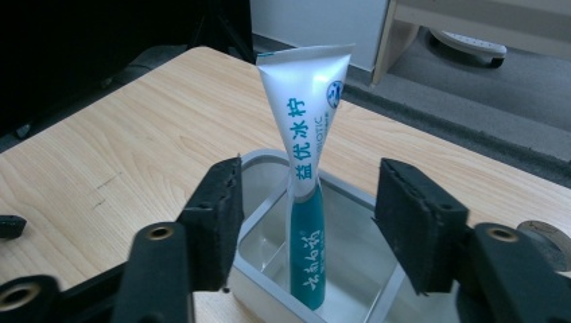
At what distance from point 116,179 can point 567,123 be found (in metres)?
1.663

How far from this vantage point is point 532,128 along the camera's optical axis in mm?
1217

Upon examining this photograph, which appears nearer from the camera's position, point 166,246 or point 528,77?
point 166,246

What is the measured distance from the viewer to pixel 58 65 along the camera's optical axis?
3.686 feet

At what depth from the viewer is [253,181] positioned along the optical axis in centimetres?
20.4

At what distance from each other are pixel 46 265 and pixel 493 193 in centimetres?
44.6

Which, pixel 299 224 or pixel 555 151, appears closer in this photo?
pixel 299 224

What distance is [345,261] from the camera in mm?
224

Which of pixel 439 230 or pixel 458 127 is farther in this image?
pixel 458 127

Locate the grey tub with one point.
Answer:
(245,285)

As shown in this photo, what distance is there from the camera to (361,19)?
50.37 inches

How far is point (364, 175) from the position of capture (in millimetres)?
325

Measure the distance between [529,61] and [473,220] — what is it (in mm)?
1788

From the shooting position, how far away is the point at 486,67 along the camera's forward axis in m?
1.513

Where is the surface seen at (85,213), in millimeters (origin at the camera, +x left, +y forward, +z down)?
(207, 301, 54)

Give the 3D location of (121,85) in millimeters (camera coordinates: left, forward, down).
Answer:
(800, 1428, -372)

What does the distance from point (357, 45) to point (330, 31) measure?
0.484 ft

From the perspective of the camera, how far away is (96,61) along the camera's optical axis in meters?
1.232
